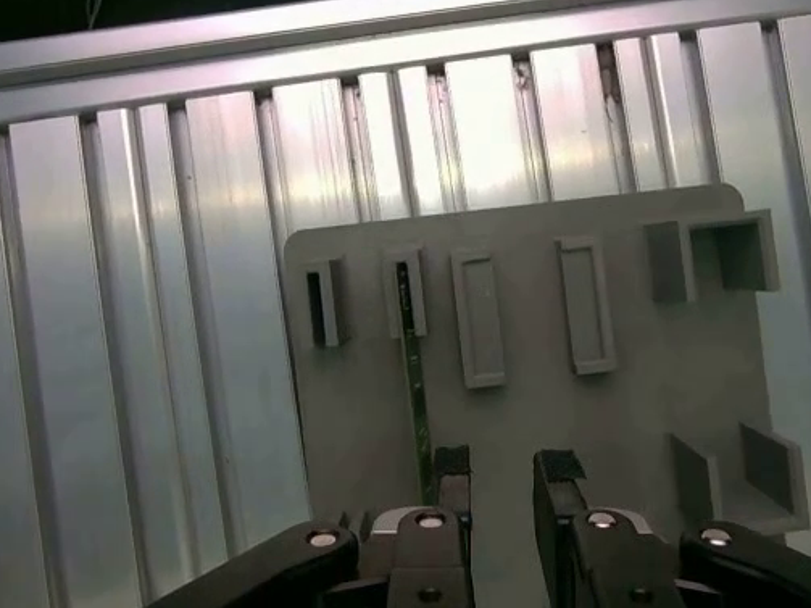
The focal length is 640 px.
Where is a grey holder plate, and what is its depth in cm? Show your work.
Location: (587, 326)
Endpoints: (303, 430), (765, 379)
Size in the image = √((765 - 303)² + (430 - 379)²) = 465 px
Physical size ≈ 20.6 cm
Depth = focal length · physical size / size in the image = 640 · 20.6 / 465 = 28.4 cm
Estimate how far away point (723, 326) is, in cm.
28.5
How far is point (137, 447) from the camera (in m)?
0.28
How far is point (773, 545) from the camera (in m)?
0.10
